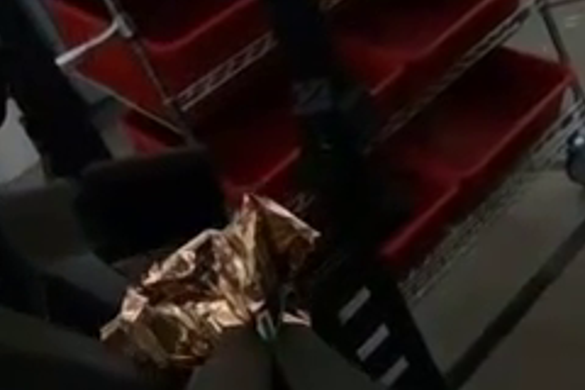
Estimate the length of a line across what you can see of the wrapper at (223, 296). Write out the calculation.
Physical size: about 3.2 cm
Endpoints: (139, 361), (312, 230)
Size in pixels = sqrt((312 - 139)^2 + (361 - 230)^2) = 217 px
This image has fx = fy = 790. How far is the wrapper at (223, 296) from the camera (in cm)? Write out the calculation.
Depth = focal length * physical size / size in pixels = 790 * 3.2 / 217 = 11.6 cm
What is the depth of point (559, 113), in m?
2.256
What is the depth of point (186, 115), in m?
1.665
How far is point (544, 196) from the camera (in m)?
2.471
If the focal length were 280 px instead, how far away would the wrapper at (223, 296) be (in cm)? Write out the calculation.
Depth = focal length * physical size / size in pixels = 280 * 3.2 / 217 = 4.1 cm
